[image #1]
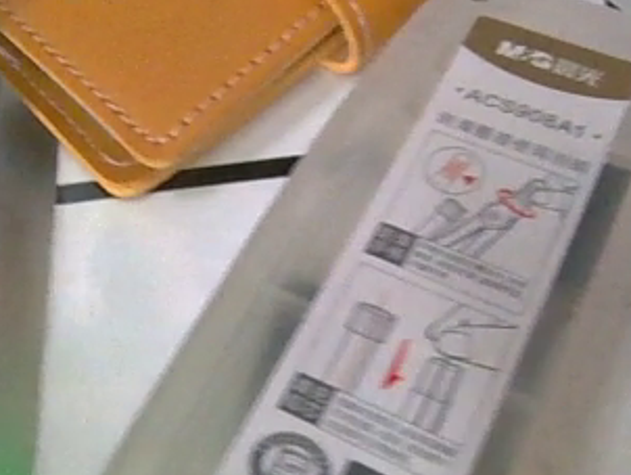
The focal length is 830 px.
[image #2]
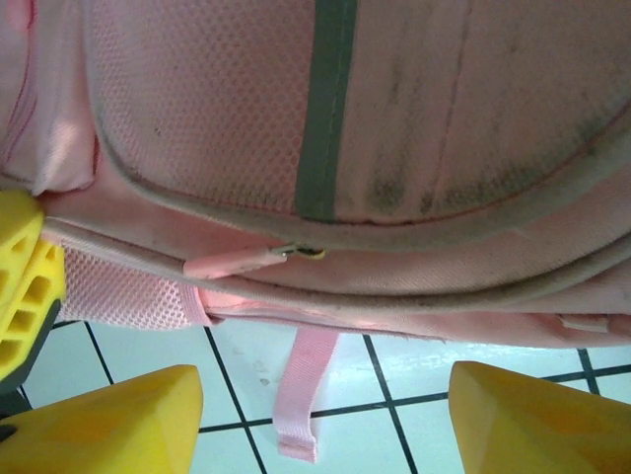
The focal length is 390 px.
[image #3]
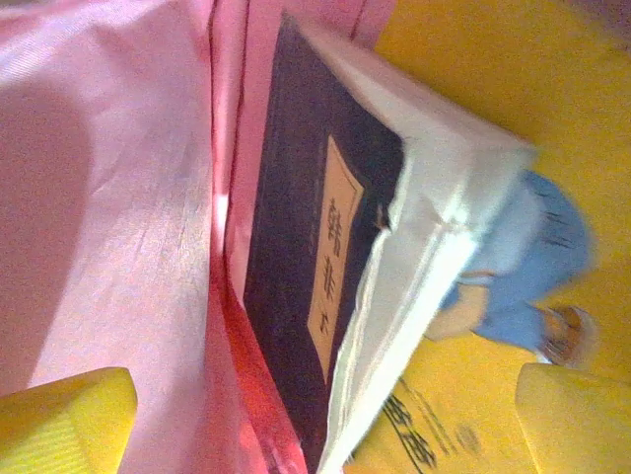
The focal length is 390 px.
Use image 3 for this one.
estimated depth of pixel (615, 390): 0.073 m
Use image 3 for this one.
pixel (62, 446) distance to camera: 0.068 m
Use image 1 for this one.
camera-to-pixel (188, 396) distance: 0.093 m
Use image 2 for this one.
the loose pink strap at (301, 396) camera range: 0.236 m
